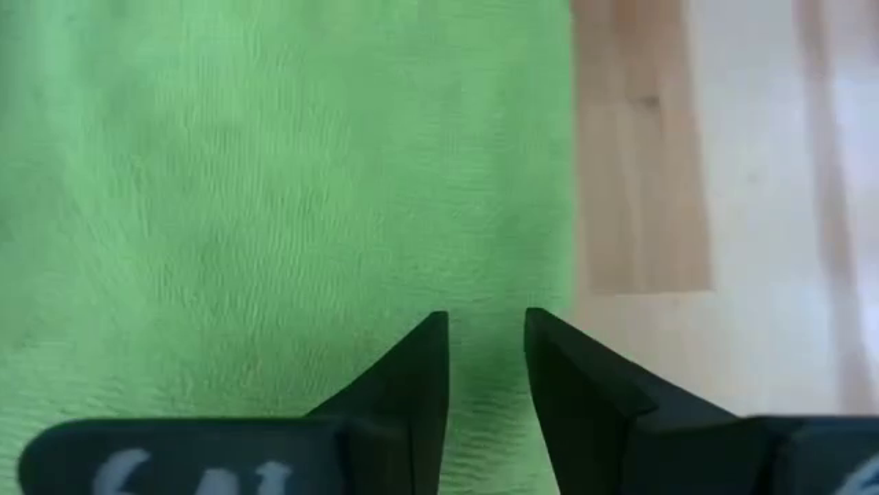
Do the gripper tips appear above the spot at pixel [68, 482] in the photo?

Yes

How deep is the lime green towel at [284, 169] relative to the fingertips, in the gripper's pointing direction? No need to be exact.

4 centimetres

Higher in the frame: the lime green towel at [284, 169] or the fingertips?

The lime green towel at [284, 169]

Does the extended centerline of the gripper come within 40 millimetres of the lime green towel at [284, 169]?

No

